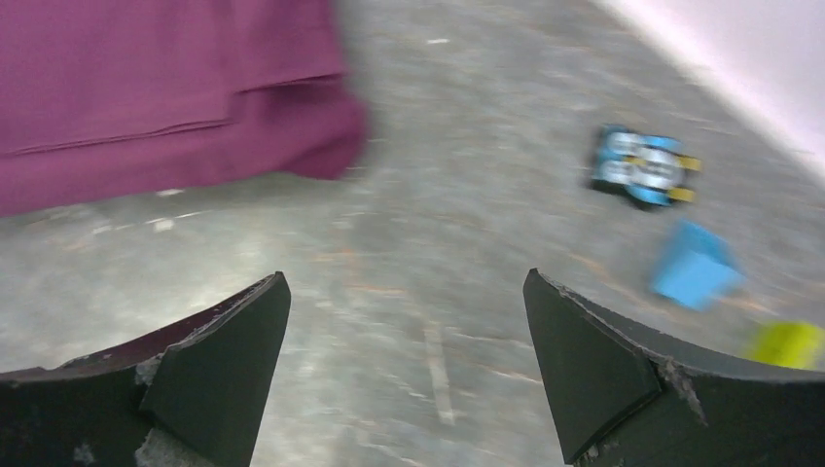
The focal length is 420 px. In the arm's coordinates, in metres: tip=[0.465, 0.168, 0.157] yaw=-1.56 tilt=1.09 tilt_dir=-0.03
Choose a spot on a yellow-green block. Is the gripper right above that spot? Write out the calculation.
Yellow-green block: at (788, 342)
Going straight down, the gripper lands at: (394, 300)
Error right in the picture ≈ 0.266 m
Error up in the picture ≈ -0.030 m
Picture right, in the arm's axes = (cos(yaw), sin(yaw)) = (cos(-1.56), sin(-1.56)) = (0.011, -1.000)
Picture up, in the arm's axes = (-sin(yaw), cos(yaw)) = (1.000, 0.011)
Move = error right × picture right + error up × picture up = 0.266 × (0.011, -1.000) + (-0.030) × (1.000, 0.011) = (-0.027, -0.266) m
Goal = tip + move = (0.465, 0.168) + (-0.027, -0.266) = (0.438, -0.098) m
Length of the move = √((-0.027)² + (-0.266)²) = 0.267 m
Lined up (within 0.02 m)? 0.267 ≥ 0.02, so no
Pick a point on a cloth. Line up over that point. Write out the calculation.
Cloth: at (302, 131)
Going straight down, the gripper lands at: (394, 300)
Error right in the picture ≈ -0.057 m
Error up in the picture ≈ 0.095 m
Picture right, in the arm's axes = (cos(yaw), sin(yaw)) = (cos(-1.56), sin(-1.56)) = (0.011, -1.000)
Picture up, in the arm's axes = (-sin(yaw), cos(yaw)) = (1.000, 0.011)
Move = error right × picture right + error up × picture up = -0.057 × (0.011, -1.000) + 0.095 × (1.000, 0.011) = (0.094, 0.058) m
Goal = tip + move = (0.465, 0.168) + (0.094, 0.058) = (0.559, 0.226) m
Length of the move = √(0.094² + 0.058²) = 0.110 m
Already lined up (within 0.02 m)? 0.110 ≥ 0.02, so no
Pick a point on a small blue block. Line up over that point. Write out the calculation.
Small blue block: at (696, 265)
Going straight down, the gripper lands at: (394, 300)
Error right in the picture ≈ 0.199 m
Error up in the picture ≈ 0.021 m
Picture right, in the arm's axes = (cos(yaw), sin(yaw)) = (cos(-1.56), sin(-1.56)) = (0.011, -1.000)
Picture up, in the arm's axes = (-sin(yaw), cos(yaw)) = (1.000, 0.011)
Move = error right × picture right + error up × picture up = 0.199 × (0.011, -1.000) + 0.021 × (1.000, 0.011) = (0.023, -0.199) m
Goal = tip + move = (0.465, 0.168) + (0.023, -0.199) = (0.488, -0.031) m
Length of the move = √(0.023² + (-0.199)²) = 0.200 m
Already lined up (within 0.02 m)? 0.200 ≥ 0.02, so no
